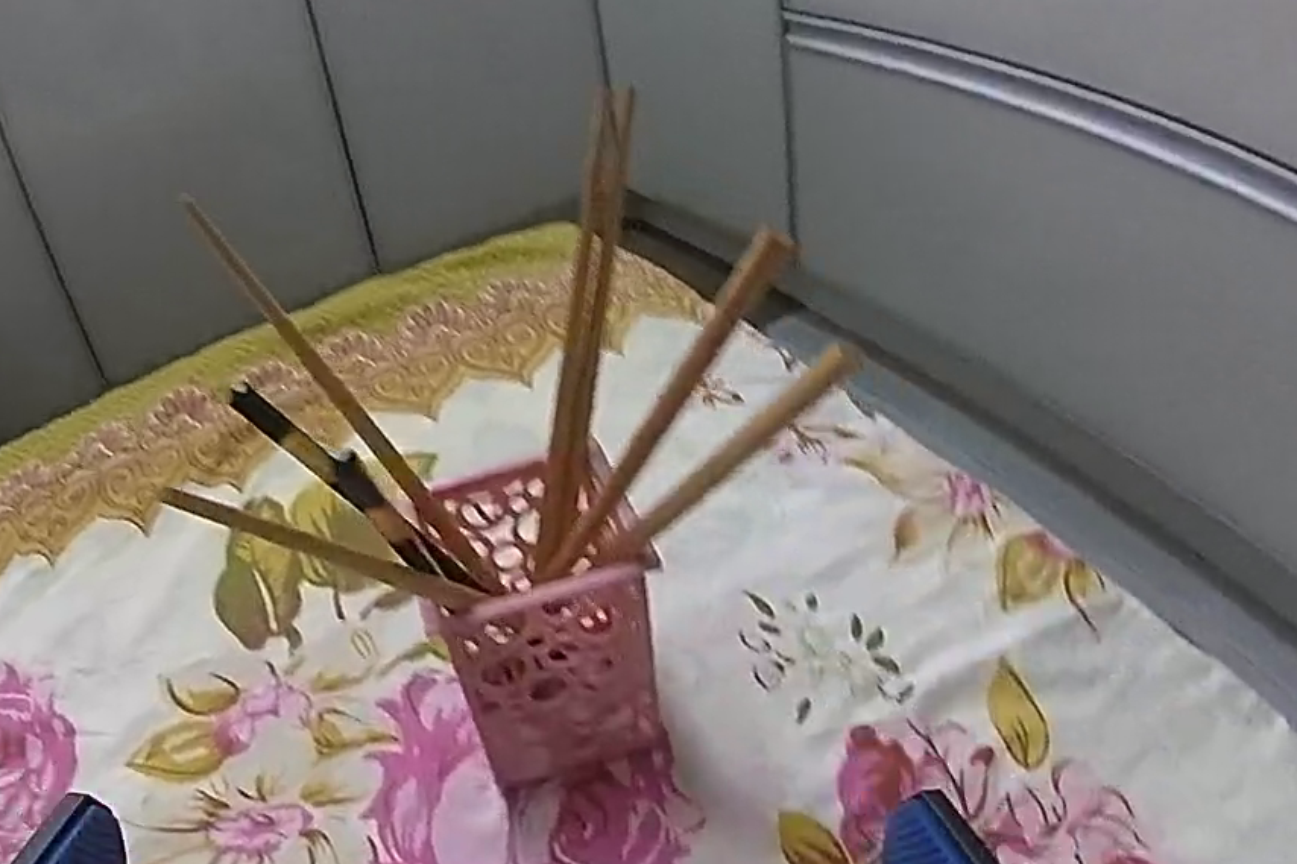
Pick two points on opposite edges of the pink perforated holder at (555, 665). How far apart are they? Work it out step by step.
True size ~ 12.0 cm
Edge pixels: (506, 466), (595, 766)
Size in pixels = sqrt((595 - 506)**2 + (766 - 466)**2) = 313 px
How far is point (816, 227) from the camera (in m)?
1.024
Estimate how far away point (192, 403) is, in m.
0.599
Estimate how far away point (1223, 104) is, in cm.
49.2
